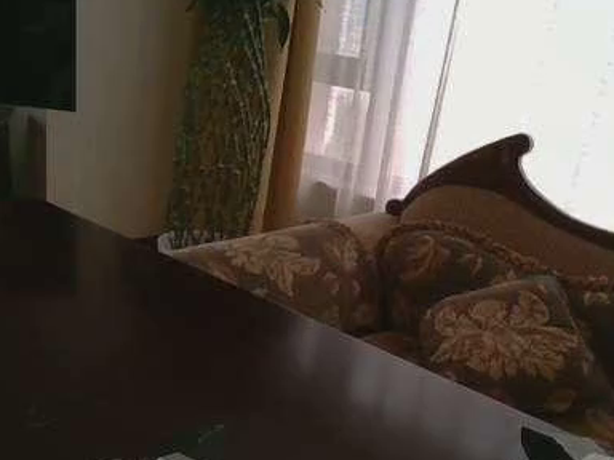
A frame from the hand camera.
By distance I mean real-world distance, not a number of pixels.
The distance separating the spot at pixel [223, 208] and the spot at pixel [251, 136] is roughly 0.9 feet.
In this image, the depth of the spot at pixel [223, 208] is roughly 7.2 feet.
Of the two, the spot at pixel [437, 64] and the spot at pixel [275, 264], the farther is the spot at pixel [437, 64].
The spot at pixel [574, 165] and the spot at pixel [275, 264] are 4.0 feet apart.
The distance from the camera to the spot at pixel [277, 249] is 4.7 feet.
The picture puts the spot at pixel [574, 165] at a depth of 6.8 feet.
